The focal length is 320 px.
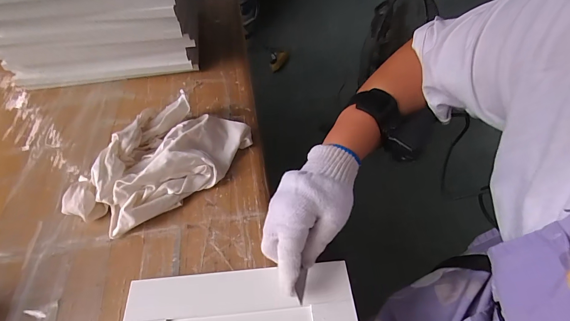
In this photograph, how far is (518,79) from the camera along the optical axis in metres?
0.254

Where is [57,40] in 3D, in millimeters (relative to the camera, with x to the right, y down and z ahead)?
(-354, -186, 499)

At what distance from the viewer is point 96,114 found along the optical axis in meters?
0.513

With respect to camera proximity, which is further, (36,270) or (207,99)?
(207,99)

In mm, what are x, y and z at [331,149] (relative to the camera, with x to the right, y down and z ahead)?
(48, -11, 331)

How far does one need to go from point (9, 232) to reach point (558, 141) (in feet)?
1.812

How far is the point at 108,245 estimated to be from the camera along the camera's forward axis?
36.3 centimetres

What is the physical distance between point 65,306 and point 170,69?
1.310 ft

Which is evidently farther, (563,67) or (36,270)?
(36,270)

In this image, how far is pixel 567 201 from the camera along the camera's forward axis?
22.9cm

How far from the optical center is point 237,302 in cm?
31.2

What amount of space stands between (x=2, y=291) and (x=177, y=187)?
0.202 metres

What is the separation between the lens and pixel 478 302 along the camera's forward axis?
357 millimetres

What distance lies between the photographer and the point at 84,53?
1.725 ft

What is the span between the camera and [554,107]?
0.231m

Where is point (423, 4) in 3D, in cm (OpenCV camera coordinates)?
(57.1, -64.1, 131.8)

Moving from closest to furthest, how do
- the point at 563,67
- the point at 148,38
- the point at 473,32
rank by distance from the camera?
the point at 563,67, the point at 473,32, the point at 148,38

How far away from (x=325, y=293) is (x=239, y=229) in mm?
121

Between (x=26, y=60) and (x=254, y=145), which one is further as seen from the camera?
(x=26, y=60)

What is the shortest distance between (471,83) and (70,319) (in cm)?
44.8

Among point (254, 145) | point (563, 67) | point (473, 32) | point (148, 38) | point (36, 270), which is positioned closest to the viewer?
point (563, 67)

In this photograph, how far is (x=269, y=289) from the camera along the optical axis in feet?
1.045

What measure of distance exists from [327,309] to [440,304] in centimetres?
17.0
